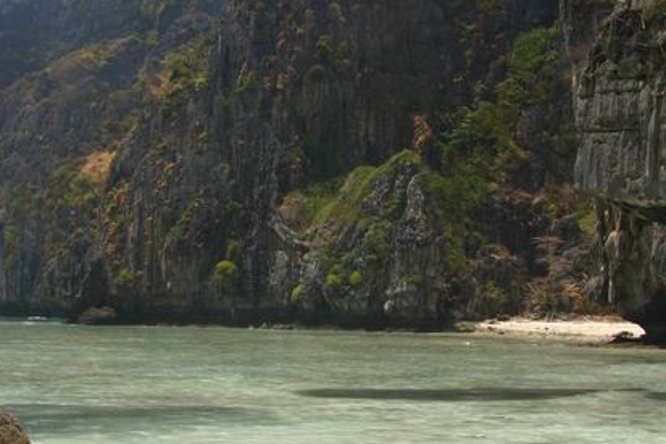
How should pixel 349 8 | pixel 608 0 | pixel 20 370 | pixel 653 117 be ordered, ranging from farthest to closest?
pixel 349 8
pixel 608 0
pixel 20 370
pixel 653 117

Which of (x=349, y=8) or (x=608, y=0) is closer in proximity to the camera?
(x=608, y=0)

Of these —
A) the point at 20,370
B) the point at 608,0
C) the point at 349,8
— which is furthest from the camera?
the point at 349,8

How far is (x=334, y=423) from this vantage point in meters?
15.4

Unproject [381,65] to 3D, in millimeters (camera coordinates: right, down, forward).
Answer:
(3278, -10781, 70716)

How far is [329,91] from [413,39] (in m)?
7.22

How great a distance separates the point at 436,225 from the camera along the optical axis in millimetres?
59748

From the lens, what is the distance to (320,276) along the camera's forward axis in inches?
2398

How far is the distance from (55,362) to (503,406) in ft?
53.8

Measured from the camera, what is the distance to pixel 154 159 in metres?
74.3

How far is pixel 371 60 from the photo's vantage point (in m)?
70.7

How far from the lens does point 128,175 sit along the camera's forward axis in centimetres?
7776

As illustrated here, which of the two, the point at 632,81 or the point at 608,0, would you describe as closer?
the point at 632,81

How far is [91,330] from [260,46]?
24.5 metres

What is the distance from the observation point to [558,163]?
64613mm

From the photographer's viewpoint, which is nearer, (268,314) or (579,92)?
(579,92)

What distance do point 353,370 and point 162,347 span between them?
45.7 feet

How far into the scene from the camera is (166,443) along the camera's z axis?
12872mm

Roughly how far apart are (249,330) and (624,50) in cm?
4121

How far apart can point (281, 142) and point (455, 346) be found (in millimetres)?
31830

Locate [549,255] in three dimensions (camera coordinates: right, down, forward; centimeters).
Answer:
(1246, 198, 6030)

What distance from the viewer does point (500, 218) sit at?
62.7 metres

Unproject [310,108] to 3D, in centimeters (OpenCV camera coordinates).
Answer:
(-158, -774, 6981)
